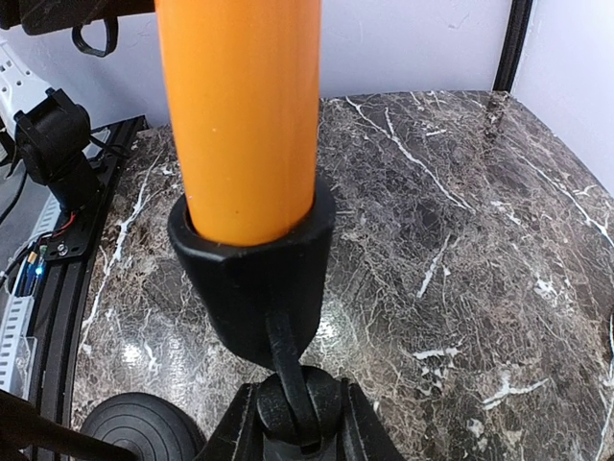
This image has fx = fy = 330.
**fingertips—the black clip at (x=251, y=279) distance?
a. 11.5 cm
b. 7.5 cm
c. 4.9 cm**
c. 4.9 cm

